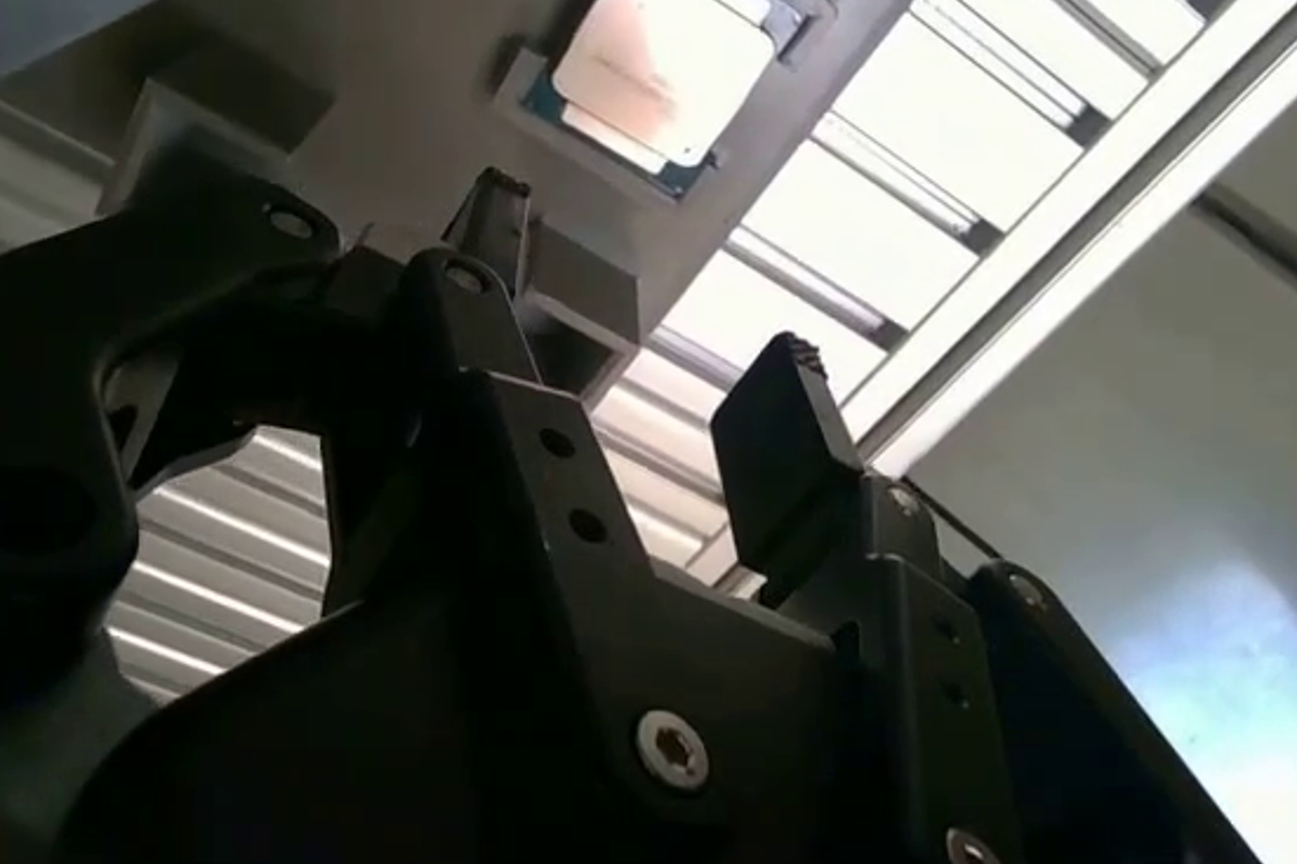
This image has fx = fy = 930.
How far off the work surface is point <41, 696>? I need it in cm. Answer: Approx. 19.4 centimetres
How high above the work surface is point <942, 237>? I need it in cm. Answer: Approx. 0.0 centimetres
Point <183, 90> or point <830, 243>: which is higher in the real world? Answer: Point <183, 90>
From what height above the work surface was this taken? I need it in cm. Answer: Approx. 23.2 centimetres
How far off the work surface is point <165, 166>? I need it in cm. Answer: Approx. 3.6 centimetres
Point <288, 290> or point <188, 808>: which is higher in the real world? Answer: Point <188, 808>
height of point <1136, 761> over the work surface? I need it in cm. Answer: Approx. 18.3 centimetres
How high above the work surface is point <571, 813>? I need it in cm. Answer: Approx. 20.0 centimetres
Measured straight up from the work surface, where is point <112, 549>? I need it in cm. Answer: Approx. 18.8 centimetres
